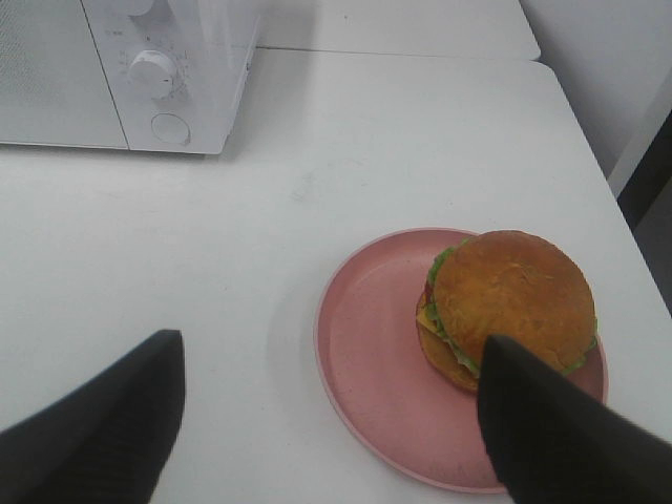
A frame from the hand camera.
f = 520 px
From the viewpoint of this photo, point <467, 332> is 32.1 centimetres away.
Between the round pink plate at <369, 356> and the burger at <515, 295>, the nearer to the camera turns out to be the burger.
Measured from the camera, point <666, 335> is 41.6 centimetres away.
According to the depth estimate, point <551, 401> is 9.2 centimetres from the camera.
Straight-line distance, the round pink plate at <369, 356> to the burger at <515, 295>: 12.3 centimetres.
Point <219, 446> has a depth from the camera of 35.0 centimetres.
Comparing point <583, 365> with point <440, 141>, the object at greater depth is point <440, 141>.
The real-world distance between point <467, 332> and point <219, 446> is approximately 17.9 centimetres.
